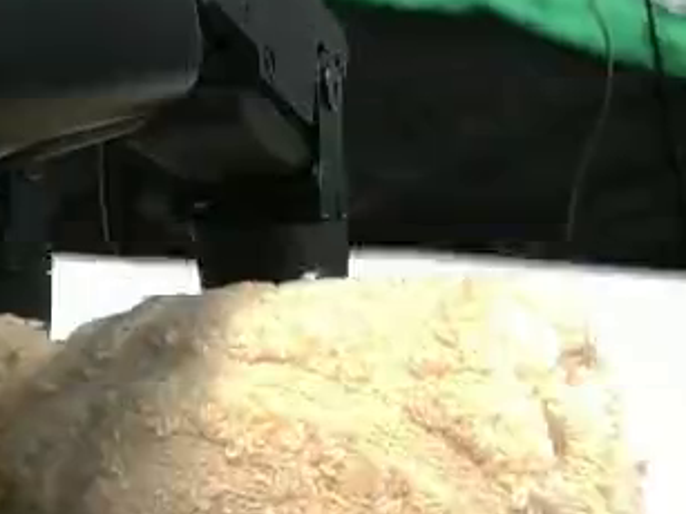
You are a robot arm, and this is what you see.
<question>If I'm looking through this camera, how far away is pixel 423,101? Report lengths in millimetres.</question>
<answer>798 mm</answer>
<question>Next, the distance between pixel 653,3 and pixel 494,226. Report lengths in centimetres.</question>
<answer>23.7 cm</answer>
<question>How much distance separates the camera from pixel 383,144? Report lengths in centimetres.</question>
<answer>81.0 cm</answer>
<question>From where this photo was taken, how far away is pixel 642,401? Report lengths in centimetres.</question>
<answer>41.3 cm</answer>
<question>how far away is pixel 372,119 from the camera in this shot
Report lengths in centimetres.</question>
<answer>80.2 cm</answer>
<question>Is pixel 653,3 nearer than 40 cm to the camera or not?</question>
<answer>No</answer>
